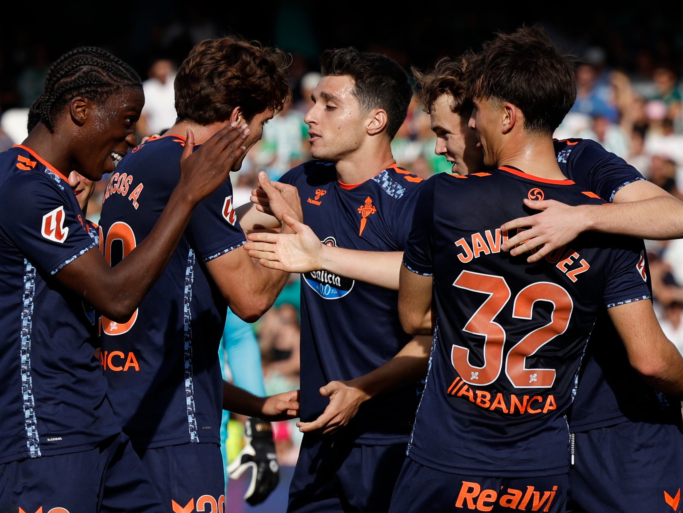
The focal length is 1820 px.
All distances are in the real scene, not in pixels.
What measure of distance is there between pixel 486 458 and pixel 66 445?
1.51 m

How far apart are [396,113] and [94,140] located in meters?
3.52

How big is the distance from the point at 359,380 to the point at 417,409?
1.32 metres

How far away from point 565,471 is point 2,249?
2.21 meters

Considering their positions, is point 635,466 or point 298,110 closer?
point 635,466

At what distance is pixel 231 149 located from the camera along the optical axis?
6867 millimetres

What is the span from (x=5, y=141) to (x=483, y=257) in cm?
1882

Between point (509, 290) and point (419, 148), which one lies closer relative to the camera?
point (509, 290)

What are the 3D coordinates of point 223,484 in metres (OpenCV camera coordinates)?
(-0.50, 0.96, 7.67)

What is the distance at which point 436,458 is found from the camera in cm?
669

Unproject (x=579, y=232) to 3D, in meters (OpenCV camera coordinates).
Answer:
(0.84, -0.08, 6.40)

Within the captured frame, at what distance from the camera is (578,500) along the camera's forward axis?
7521 mm

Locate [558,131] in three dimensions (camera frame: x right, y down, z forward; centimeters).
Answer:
(297, -171, 2498)

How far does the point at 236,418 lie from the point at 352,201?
32.7 ft

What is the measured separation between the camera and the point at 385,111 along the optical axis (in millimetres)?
9820

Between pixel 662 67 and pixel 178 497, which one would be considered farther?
pixel 662 67

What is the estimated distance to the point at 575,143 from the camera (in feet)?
25.9

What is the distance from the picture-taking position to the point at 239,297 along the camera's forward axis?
757 centimetres

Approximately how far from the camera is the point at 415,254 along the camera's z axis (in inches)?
274

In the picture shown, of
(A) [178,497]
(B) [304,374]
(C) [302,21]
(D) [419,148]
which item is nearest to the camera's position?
(A) [178,497]

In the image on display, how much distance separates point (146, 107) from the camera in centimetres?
2506

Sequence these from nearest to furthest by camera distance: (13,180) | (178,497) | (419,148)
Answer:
(13,180) → (178,497) → (419,148)

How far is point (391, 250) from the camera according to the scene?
9.05 m
